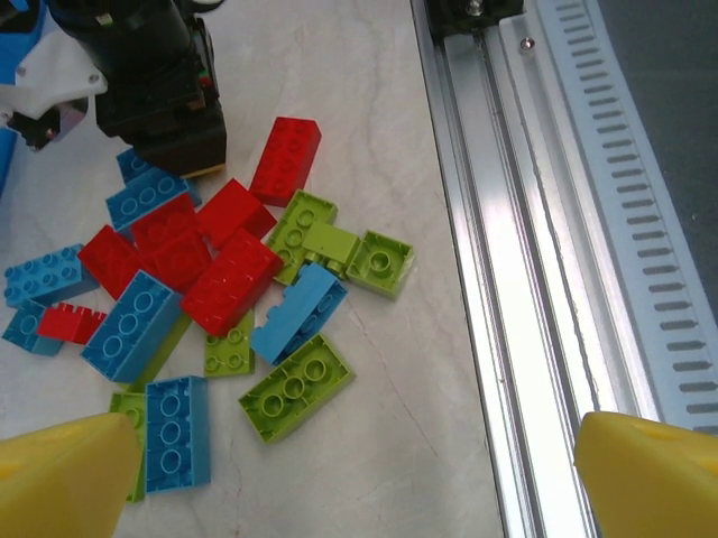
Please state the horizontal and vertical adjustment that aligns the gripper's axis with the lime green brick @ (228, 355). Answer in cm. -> 8.0 cm to the left, then 10.0 cm down
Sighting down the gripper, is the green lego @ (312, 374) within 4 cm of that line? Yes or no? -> no
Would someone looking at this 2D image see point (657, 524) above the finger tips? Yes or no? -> no
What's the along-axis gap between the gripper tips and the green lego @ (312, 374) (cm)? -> 14.1 cm
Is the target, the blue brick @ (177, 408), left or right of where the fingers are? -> left
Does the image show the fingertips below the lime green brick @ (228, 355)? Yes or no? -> yes
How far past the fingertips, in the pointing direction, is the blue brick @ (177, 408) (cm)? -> 13.4 cm
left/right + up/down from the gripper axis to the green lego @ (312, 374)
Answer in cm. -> 2.4 cm to the left, then 9.9 cm down
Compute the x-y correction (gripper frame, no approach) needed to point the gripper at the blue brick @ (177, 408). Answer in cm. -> 10.6 cm to the left, then 11.9 cm down
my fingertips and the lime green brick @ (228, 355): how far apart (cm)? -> 20.6 cm
